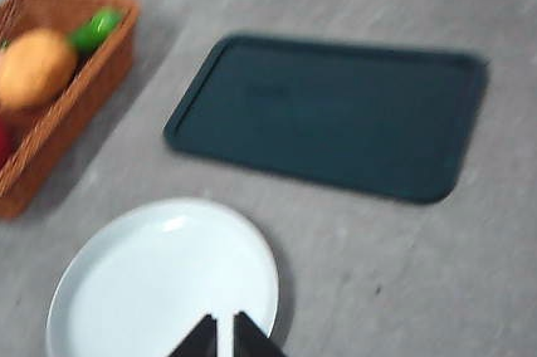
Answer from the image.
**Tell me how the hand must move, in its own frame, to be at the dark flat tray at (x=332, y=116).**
right: 98 mm; down: 45 mm; forward: 393 mm

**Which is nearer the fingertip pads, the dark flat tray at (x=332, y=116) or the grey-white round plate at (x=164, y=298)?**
grey-white round plate

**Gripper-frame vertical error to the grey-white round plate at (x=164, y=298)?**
down: 167 mm

